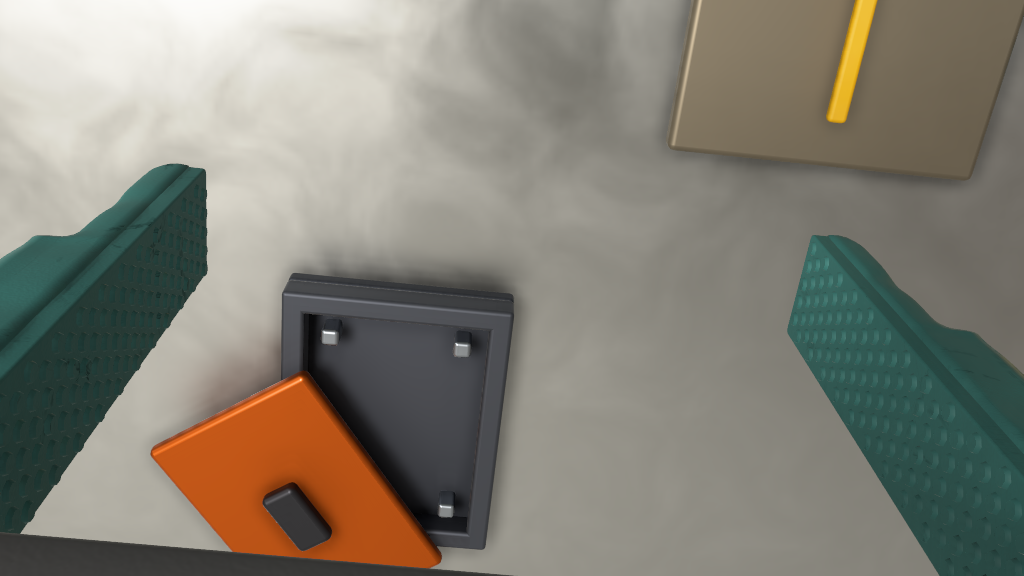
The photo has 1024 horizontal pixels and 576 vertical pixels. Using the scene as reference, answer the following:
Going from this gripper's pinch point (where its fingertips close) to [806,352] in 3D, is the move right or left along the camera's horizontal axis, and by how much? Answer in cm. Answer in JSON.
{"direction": "right", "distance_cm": 6.3}

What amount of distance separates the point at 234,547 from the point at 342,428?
0.282 feet

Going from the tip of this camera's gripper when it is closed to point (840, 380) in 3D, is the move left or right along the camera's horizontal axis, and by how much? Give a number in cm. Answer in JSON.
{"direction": "right", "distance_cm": 6.3}

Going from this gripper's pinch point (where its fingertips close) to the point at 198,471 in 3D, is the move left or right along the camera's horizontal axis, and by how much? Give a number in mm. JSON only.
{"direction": "left", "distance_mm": 142}

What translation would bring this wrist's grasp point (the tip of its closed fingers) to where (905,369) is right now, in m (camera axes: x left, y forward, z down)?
(-0.066, -0.049, 0.021)

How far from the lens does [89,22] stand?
0.381 metres

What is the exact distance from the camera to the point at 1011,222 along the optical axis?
16.57 inches

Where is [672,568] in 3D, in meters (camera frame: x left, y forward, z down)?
(-0.084, 0.500, 0.146)

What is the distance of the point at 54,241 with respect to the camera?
0.155 metres

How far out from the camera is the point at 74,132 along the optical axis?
400 mm

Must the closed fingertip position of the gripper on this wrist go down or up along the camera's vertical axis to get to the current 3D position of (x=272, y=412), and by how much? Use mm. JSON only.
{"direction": "down", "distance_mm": 63}

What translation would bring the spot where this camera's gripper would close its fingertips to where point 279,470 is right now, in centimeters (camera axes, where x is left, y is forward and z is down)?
(10.5, 22.8, 9.1)

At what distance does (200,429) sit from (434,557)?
4.92 inches

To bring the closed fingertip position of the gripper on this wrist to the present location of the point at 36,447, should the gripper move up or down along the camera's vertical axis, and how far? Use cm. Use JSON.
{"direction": "down", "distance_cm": 2.9}

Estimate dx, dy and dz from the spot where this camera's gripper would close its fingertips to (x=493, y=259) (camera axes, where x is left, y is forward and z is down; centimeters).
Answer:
(0.7, 21.8, -0.5)

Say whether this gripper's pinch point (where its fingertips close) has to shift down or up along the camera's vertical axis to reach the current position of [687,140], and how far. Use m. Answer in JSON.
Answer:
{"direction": "up", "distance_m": 0.053}

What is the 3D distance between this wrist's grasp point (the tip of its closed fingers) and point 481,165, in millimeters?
205

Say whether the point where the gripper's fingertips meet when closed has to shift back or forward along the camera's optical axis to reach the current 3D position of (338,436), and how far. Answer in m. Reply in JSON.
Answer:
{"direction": "forward", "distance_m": 0.220}

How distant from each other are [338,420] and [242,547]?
0.281ft

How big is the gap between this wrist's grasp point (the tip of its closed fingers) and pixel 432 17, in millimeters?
203
